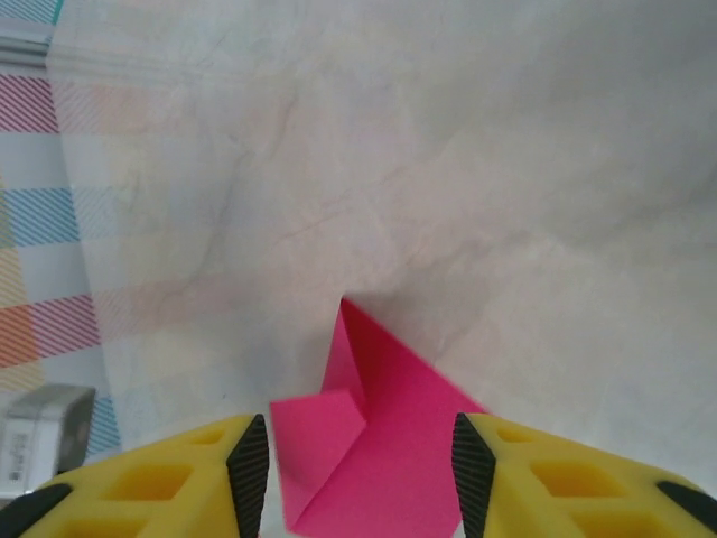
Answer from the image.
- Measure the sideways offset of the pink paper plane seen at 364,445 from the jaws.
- 4 mm right
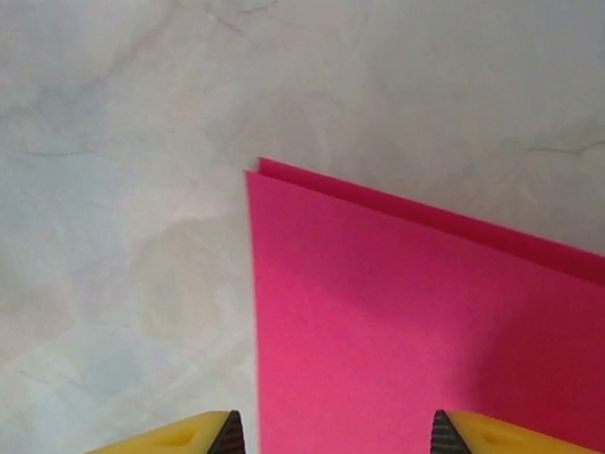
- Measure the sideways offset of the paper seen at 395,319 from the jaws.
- 12 mm right
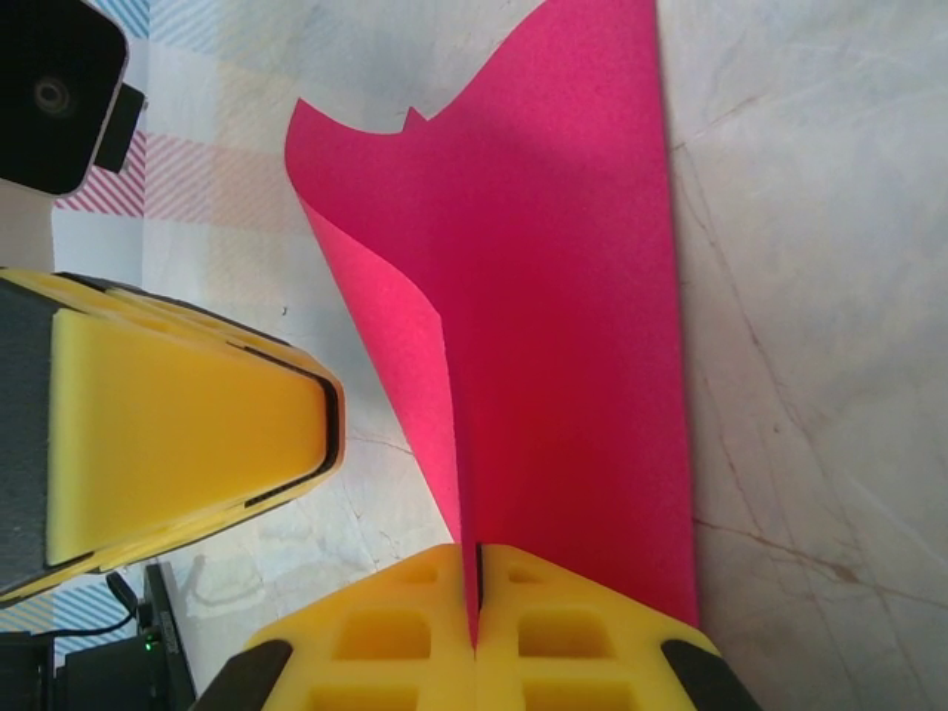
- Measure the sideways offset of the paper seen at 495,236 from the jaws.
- 4 mm right
